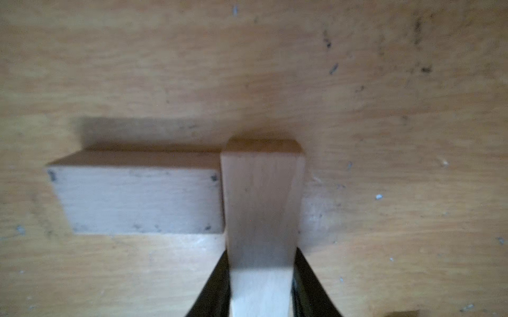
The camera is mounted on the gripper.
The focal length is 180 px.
### For a straight-on approach to the narrow pale plank seen at [124, 193], what lateral and vertical repositioning does the gripper need first? No need to be exact. Spell it out.
Left: five centimetres / up: five centimetres

### What distance separates the narrow pale plank seen at [124, 193] from the camera? No need to be exact. Spell it out.
Six centimetres

